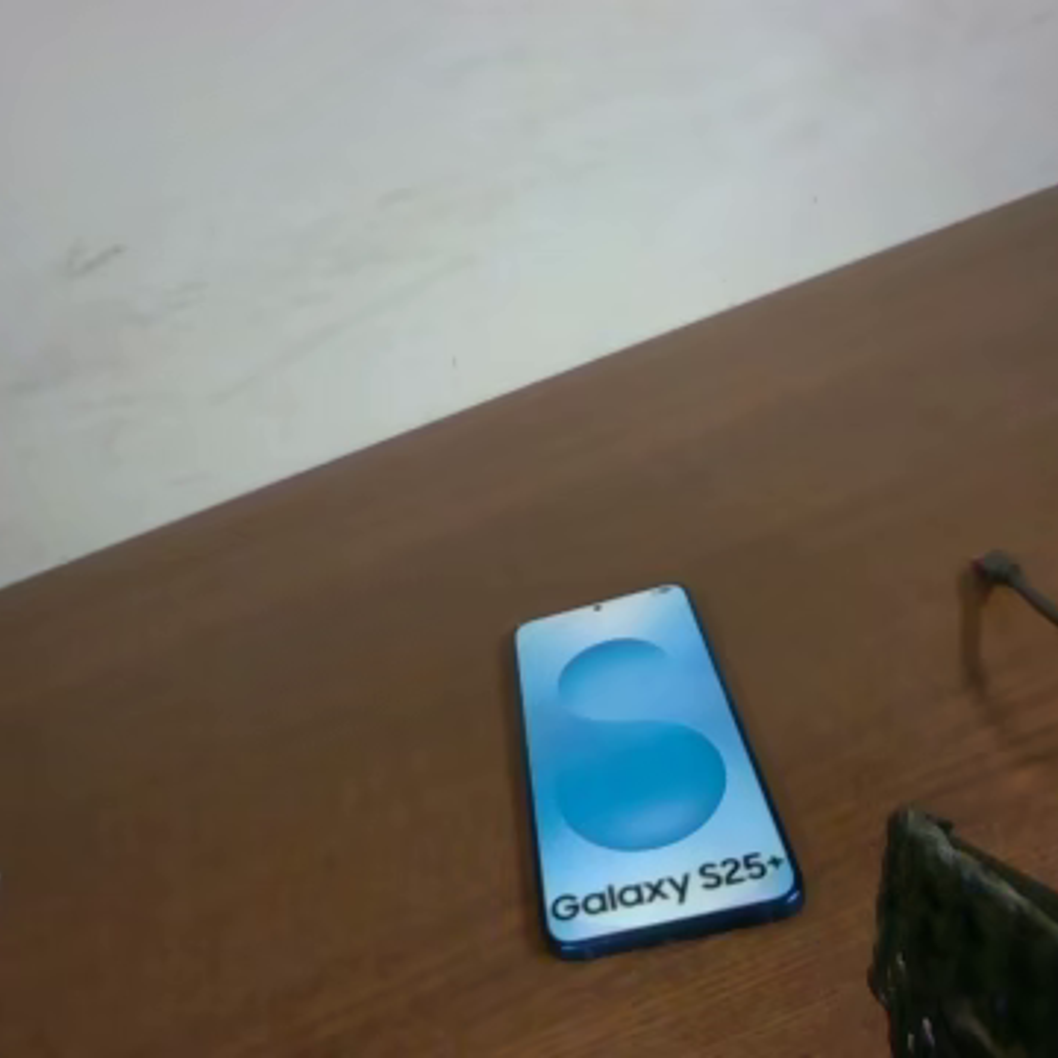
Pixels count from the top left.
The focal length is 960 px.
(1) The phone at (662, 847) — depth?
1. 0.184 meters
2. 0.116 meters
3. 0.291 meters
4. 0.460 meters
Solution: 3. 0.291 meters
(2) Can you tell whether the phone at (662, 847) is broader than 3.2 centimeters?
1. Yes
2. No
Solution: 1. Yes
